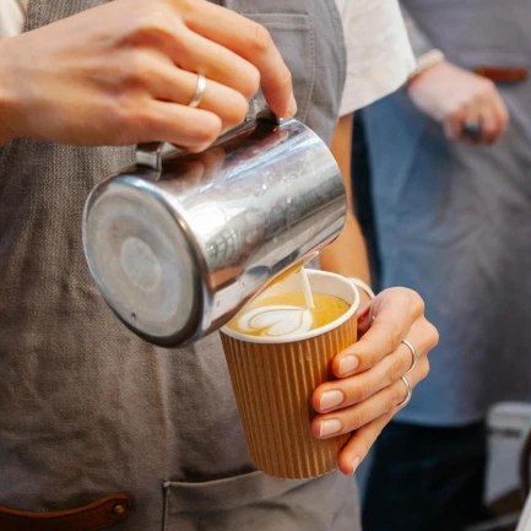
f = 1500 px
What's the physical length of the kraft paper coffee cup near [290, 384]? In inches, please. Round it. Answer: About 4 inches.
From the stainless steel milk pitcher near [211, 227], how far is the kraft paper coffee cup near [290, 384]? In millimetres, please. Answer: About 120 millimetres.
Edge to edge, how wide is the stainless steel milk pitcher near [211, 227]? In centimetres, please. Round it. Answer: About 8 centimetres.
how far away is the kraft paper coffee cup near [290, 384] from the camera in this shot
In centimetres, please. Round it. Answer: About 74 centimetres.
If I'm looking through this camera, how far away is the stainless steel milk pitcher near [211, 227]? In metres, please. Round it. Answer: About 0.65 metres.
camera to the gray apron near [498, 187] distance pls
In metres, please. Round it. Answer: About 1.51 metres.
